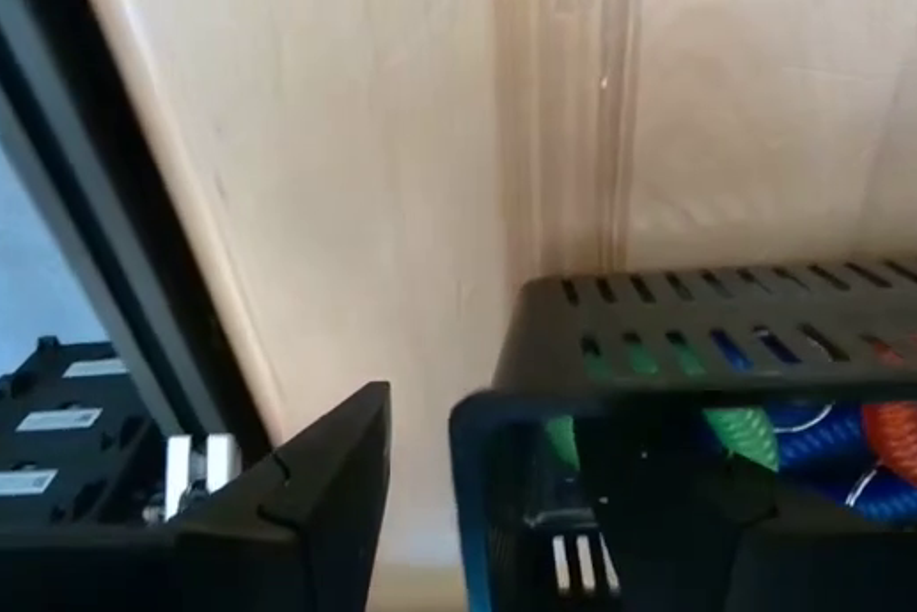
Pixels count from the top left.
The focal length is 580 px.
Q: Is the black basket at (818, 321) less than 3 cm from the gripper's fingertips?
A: No
